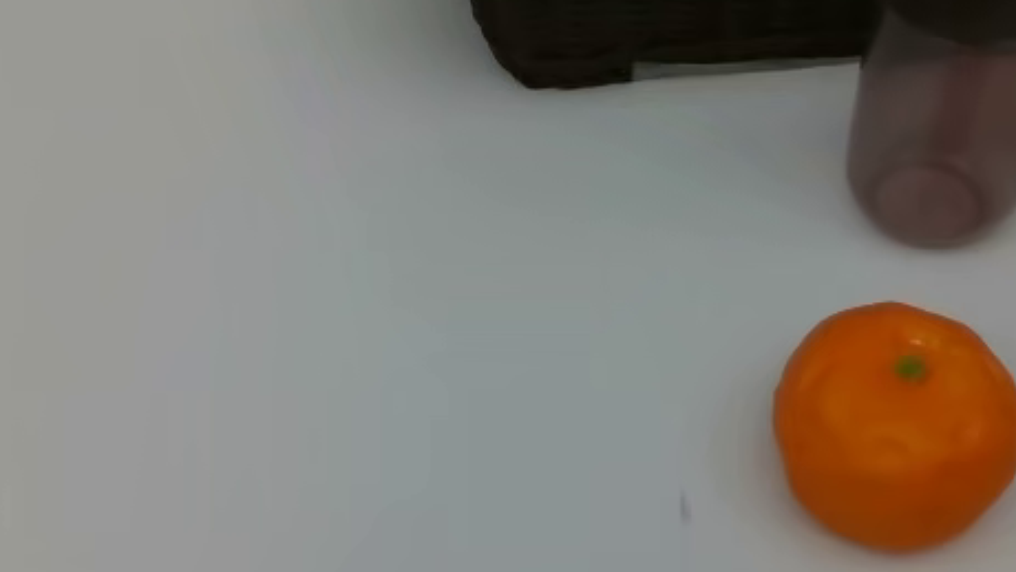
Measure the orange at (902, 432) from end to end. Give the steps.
Actual size ≈ 7.4 cm
Endpoints: (807, 337), (982, 512)
Size in pixels = √((982 - 807)² + (512 - 337)²) = 247 px
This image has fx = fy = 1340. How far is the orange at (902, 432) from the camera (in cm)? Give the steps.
Depth = focal length × actual size / size in pixels = 1340 × 7.4 / 247 = 40.1 cm
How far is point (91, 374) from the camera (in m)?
0.470
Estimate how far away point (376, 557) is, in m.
0.427
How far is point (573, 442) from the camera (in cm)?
45.1
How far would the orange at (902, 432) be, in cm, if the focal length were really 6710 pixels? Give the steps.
Depth = focal length × actual size / size in pixels = 6710 × 7.4 / 247 = 201.0 cm
